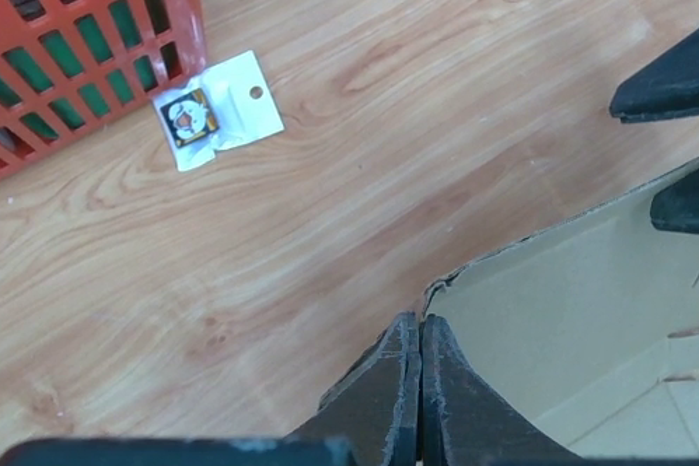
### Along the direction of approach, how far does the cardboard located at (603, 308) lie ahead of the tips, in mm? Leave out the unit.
49

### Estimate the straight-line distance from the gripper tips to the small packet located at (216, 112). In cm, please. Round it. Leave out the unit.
25

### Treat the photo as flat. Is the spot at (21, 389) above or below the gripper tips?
below

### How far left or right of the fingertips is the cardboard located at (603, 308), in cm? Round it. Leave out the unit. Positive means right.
+7

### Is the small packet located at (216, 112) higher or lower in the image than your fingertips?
higher

